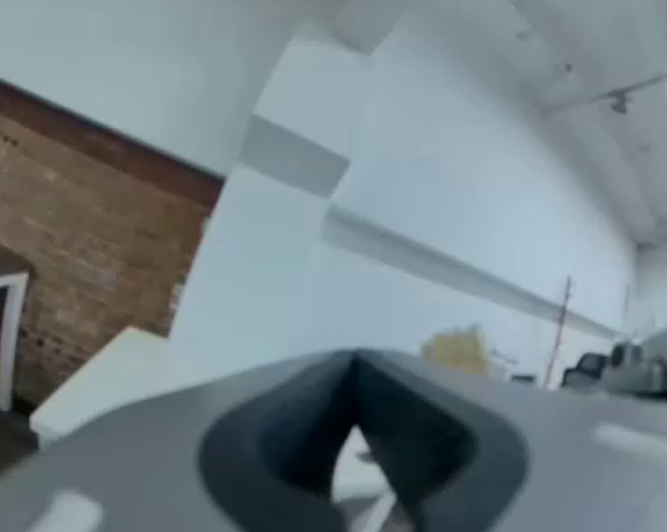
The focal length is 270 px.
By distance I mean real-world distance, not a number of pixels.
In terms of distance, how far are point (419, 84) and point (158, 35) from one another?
4.437ft

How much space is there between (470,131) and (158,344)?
188.9 centimetres

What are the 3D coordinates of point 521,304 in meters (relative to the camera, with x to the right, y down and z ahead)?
(1.437, 0.350, 1.873)

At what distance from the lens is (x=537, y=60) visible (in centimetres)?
133.6

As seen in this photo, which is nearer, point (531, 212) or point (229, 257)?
point (229, 257)

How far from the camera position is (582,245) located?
203.2cm

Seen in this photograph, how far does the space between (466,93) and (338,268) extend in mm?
1397

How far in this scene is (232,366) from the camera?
36.87 inches

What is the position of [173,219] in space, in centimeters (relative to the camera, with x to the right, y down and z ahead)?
(-67.8, -17.5, 105.7)

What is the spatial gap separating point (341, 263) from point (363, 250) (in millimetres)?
133

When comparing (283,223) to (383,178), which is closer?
(283,223)

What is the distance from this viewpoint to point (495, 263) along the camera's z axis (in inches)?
60.12

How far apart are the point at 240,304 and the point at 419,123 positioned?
4.079 ft

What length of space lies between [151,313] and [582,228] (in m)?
3.34

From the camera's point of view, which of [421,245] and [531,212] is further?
[531,212]

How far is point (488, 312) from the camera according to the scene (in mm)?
1731

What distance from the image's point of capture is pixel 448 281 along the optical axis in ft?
5.18

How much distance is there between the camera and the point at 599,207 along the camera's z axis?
2229mm

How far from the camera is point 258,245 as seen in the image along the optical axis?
1.01 m

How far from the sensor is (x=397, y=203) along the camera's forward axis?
125.1 cm

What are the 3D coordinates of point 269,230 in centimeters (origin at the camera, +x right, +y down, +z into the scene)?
(-24.5, -13.0, 102.1)
